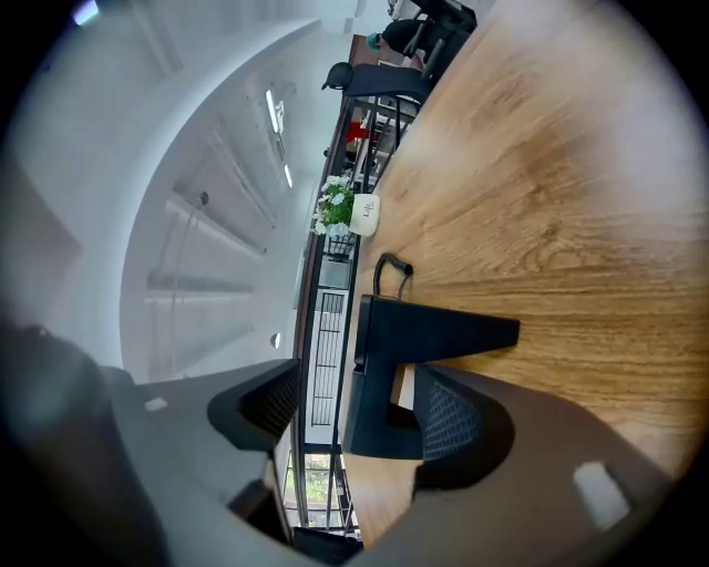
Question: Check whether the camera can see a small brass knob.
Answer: No.

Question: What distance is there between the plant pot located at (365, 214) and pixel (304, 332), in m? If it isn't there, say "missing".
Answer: 0.55 metres.

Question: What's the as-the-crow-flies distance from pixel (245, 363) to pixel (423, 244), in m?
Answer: 5.44 metres.

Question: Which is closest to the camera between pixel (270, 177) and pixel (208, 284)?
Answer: Pixel (208, 284).

